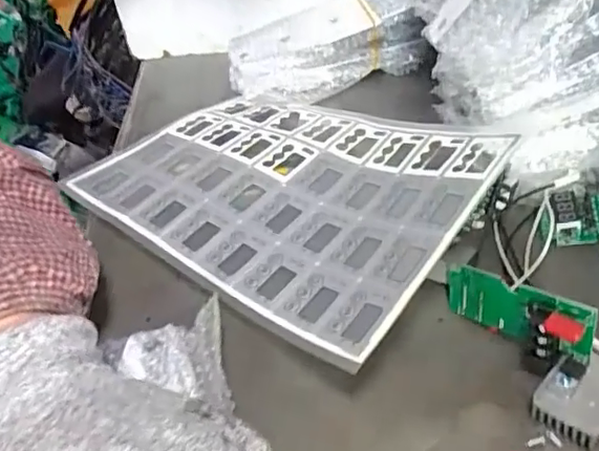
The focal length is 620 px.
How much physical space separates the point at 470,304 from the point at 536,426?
70mm

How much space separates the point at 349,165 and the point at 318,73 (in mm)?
144

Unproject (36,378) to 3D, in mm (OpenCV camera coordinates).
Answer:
(-112, 65, 265)

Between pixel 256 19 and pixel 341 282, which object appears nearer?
pixel 341 282

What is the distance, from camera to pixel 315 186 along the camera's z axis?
1.340 ft

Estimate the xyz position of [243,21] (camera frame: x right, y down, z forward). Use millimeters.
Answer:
(-52, -191, 582)

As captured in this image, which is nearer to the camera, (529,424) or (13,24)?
(529,424)

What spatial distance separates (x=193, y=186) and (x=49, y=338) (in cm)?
16.4

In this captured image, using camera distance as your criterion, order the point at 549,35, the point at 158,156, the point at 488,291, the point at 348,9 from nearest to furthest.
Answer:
the point at 488,291 → the point at 549,35 → the point at 158,156 → the point at 348,9

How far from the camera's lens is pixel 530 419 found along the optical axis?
11.93 inches

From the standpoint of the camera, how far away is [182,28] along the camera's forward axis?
59.0 cm

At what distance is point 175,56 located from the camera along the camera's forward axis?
60.6cm

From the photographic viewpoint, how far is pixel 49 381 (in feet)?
0.869

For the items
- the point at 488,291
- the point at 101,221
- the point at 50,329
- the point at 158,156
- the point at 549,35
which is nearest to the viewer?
the point at 50,329

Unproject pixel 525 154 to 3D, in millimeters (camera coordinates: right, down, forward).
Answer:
(145, -46, 398)

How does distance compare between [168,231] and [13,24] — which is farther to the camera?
[13,24]

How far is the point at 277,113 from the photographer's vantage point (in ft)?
1.597

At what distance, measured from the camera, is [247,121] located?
483mm

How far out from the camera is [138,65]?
623mm

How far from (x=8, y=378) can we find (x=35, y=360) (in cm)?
1.4

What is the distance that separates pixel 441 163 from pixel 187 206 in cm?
16.5

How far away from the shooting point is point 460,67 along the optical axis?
1.320ft

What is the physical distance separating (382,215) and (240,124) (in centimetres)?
16.3
